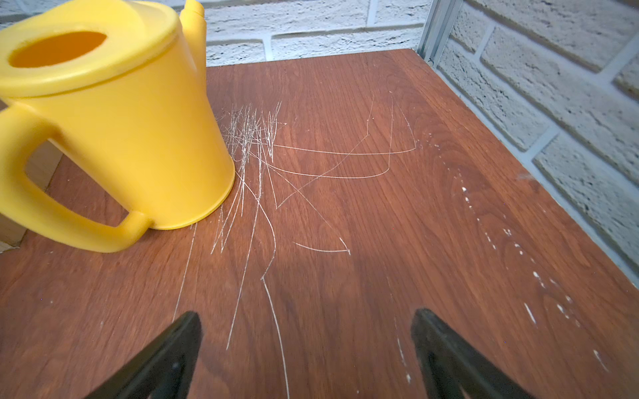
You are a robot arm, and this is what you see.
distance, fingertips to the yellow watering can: 14.1 cm
